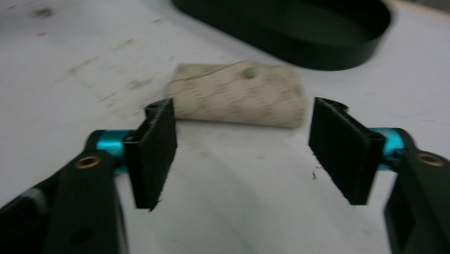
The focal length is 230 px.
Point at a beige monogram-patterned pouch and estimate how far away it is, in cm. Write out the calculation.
Location: (245, 92)
Endpoints: (169, 86), (301, 97)
Span in pixels = √((301 − 169)² + (97 − 86)²) = 132 px
Real span ≈ 10.0 cm
Depth = focal length × real span ÷ span in pixels = 230 × 10.0 ÷ 132 = 17.4 cm
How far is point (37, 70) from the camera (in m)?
0.23
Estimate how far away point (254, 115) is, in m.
0.17
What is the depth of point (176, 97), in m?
0.17
